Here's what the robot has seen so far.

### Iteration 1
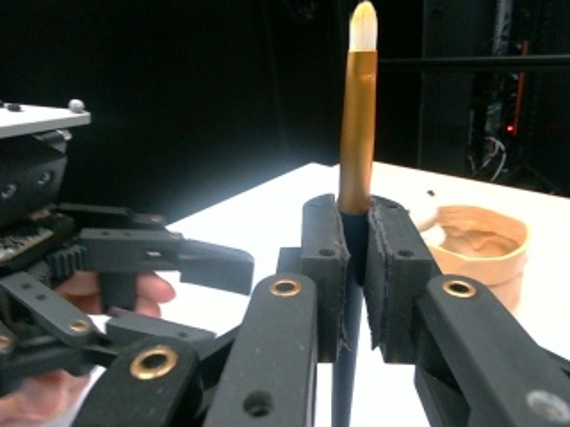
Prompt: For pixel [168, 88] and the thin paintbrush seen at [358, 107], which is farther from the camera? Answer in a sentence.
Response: Pixel [168, 88] is farther.

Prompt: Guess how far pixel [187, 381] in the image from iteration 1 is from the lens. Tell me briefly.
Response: Depth: 0.052 m.


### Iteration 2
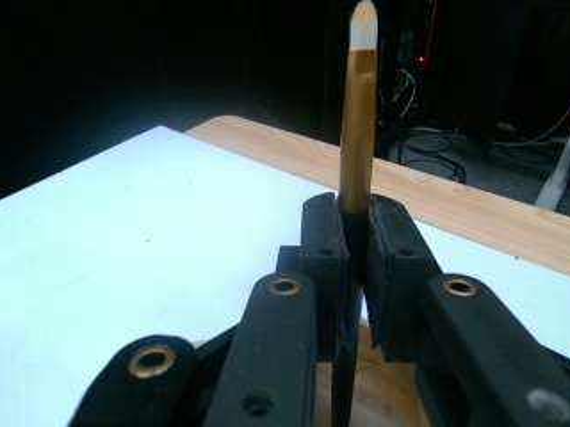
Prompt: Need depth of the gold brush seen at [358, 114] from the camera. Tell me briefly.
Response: Depth: 0.093 m.

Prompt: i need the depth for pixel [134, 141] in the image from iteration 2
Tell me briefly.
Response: Roughly 0.444 m from the viewpoint.

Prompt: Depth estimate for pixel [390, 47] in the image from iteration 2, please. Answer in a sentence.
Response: I'd say 1.634 m.

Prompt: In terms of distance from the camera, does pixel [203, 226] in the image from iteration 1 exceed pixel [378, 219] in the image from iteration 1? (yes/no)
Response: Yes

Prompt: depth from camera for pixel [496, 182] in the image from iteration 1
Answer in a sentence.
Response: Pixel [496, 182] in the image from iteration 1 sits about 1.830 m away.

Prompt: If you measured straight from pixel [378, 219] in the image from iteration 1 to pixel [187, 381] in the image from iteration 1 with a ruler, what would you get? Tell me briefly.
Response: Roughly 0.055 m in a straight line.

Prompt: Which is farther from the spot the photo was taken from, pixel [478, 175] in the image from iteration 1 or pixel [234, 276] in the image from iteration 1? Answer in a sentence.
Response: Pixel [478, 175] in the image from iteration 1 is further away.

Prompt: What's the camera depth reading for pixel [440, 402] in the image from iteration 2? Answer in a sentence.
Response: I'd estimate 0.068 m.

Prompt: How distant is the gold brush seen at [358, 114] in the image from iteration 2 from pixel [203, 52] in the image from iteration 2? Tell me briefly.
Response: Approximately 1.303 m.

